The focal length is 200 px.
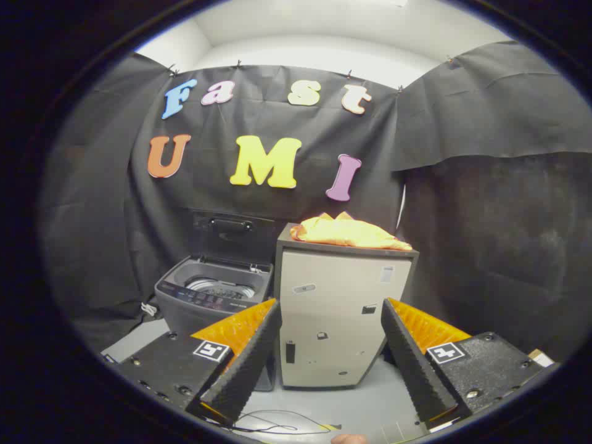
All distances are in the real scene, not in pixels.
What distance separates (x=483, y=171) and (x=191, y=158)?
4.566 ft

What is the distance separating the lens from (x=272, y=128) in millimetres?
990

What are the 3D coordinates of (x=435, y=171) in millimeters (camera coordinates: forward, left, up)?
(707, -612, 270)

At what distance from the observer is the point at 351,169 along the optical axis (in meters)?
1.046

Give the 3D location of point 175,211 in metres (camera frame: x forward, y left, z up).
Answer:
(1.054, 0.755, 0.076)

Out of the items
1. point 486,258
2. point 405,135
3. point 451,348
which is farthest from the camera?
point 405,135

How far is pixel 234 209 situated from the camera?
1.071m

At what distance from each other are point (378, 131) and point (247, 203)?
898 mm

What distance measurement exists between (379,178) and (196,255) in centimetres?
105.3

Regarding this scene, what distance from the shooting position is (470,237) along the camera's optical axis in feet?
1.591

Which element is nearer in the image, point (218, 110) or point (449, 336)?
point (449, 336)

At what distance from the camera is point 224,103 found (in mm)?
939

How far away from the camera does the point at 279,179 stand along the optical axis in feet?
3.435

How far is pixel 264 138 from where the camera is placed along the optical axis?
1.001 metres

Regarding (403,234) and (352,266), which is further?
(403,234)

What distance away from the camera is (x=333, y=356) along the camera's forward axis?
1.711 ft

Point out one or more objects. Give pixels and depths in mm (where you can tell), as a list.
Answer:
- orange garment [346, 232]: 483 mm
- white cord [149, 308]
- thin black cable [282, 422]
- small beige cabinet [334, 314]: 477 mm
- grey top-loading washing machine [214, 296]: 538 mm
- pale floor [344, 401]

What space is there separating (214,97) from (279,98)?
0.438m
